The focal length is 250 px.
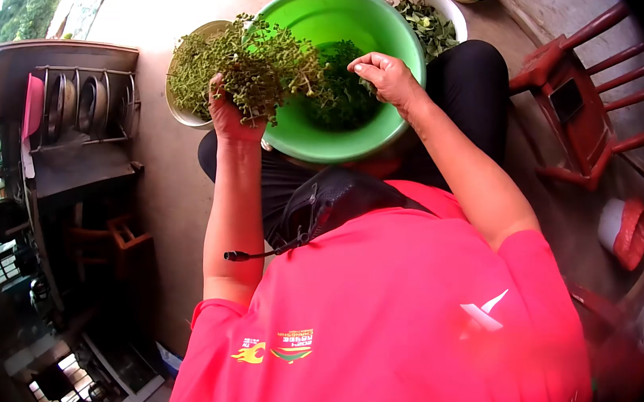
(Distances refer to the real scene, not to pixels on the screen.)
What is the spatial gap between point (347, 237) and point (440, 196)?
18.0cm

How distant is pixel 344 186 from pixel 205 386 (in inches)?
10.74

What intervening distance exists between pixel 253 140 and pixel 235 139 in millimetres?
27

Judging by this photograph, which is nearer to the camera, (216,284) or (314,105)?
(216,284)

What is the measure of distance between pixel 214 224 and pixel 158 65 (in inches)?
48.51

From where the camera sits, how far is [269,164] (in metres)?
0.481

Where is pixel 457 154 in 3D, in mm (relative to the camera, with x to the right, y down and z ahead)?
(176, -60, 279)

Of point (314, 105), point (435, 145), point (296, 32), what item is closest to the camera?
point (435, 145)

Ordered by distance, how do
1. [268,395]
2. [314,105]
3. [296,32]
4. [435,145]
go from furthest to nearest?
[314,105]
[296,32]
[435,145]
[268,395]

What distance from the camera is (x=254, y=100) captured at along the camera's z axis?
0.913ft

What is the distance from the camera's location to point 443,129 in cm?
28.4

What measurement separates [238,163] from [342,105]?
350mm

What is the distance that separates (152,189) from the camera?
105.0 centimetres

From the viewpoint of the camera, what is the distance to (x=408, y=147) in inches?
18.26

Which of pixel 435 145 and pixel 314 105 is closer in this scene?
pixel 435 145

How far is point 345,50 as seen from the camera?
570 millimetres

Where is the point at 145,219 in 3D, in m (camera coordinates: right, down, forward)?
(-0.982, 0.099, 1.107)

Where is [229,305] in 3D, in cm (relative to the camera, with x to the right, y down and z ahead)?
(-10.9, 12.5, 25.6)

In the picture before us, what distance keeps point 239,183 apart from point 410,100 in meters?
0.265

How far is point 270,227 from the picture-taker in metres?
0.477

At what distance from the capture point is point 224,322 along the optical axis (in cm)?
22.7

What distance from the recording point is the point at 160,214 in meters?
1.079
